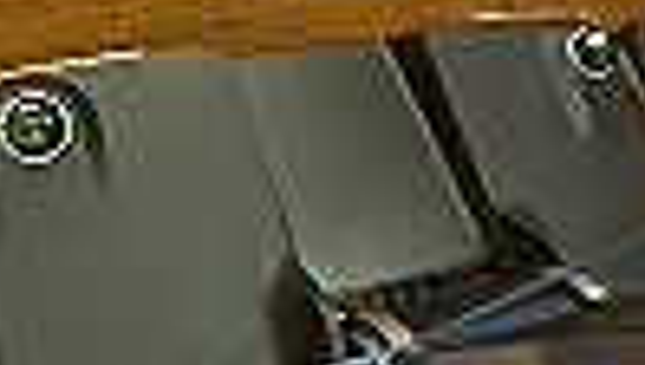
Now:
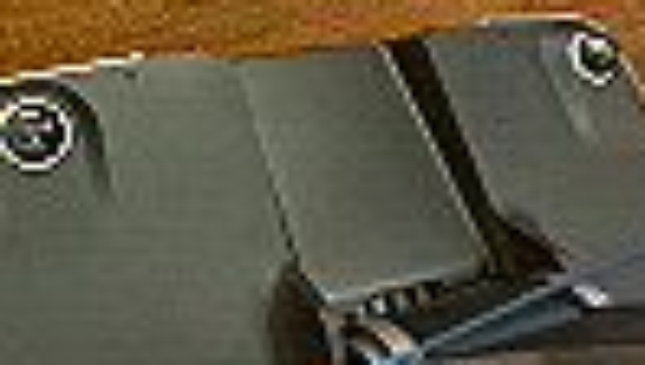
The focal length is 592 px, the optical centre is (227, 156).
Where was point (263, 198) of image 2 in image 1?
[264, 193]
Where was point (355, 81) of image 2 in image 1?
[354, 77]
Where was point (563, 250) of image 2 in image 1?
[561, 244]
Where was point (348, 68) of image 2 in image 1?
[348, 64]
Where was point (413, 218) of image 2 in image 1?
[413, 213]
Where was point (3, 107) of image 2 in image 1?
[3, 101]
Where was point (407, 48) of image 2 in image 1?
[407, 46]
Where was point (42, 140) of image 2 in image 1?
[42, 133]
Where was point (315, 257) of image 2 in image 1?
[315, 251]
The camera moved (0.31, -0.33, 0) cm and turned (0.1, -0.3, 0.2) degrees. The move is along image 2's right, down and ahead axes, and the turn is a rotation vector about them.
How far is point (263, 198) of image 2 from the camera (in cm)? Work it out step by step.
In image 1: (264, 193)
Lens distortion: small
Corrected for the turn = (264, 193) rotated by (-0.1, 0.3, -0.2) degrees = (267, 194)
Shift in x = 267 - 263 = 4 px, too small to triangulate
Depth by eye ≈ 46.0 cm
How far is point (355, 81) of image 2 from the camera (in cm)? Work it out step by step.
In image 1: (354, 77)
Lens distortion: small
Corrected for the turn = (354, 77) rotated by (-0.1, 0.3, -0.2) degrees = (357, 78)
Shift in y = 78 - 81 = -3 px, too small to triangulate
Depth by eye ≈ 56.7 cm
